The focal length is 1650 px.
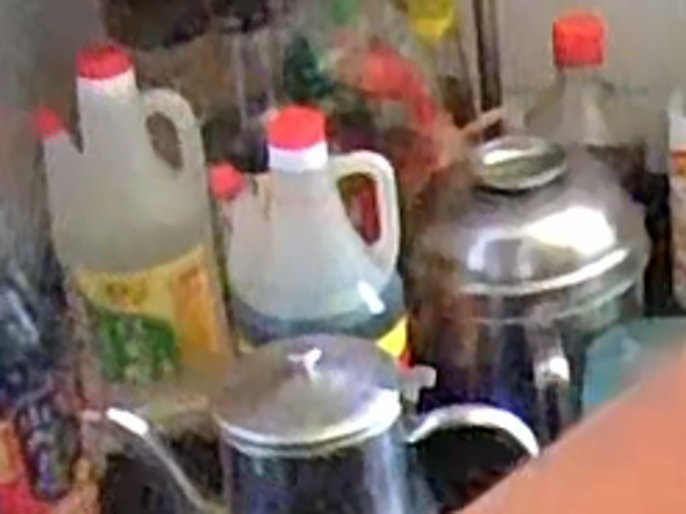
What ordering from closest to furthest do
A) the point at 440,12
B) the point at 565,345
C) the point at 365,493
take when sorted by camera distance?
the point at 365,493 → the point at 565,345 → the point at 440,12

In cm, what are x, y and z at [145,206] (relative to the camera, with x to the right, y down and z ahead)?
(-10.8, -2.8, 92.5)

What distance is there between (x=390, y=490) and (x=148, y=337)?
0.21 meters

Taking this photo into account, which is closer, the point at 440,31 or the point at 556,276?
the point at 556,276

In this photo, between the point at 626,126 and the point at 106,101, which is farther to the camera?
the point at 626,126

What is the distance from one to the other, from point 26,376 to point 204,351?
5.09 inches

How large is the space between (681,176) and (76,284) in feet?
1.15

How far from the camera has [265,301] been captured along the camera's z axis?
856 millimetres

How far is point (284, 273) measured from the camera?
850 mm

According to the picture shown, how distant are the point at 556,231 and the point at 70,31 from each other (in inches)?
11.08

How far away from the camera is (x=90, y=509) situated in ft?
2.83

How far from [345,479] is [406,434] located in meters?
0.04

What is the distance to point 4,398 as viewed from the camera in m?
0.83

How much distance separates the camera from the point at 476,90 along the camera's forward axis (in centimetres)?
102.5

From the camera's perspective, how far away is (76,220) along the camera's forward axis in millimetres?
918

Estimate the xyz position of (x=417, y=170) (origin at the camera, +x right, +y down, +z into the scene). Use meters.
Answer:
(0.045, -0.052, 1.000)

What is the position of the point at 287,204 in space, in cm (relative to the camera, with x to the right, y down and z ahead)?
(-2.8, -2.7, 83.7)

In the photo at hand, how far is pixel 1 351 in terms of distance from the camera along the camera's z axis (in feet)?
2.71

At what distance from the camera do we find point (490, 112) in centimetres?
102.9

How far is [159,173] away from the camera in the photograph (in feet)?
3.04

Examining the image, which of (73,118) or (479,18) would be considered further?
(479,18)

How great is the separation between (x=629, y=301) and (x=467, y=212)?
10.2 cm

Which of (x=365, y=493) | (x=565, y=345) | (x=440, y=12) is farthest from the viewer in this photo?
(x=440, y=12)
